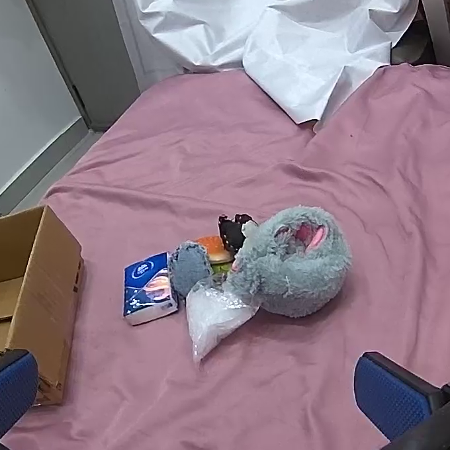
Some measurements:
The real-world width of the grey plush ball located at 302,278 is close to 8.2 centimetres.
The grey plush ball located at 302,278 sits 36.0 centimetres from the camera.
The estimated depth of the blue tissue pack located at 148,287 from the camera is 46.7 centimetres.
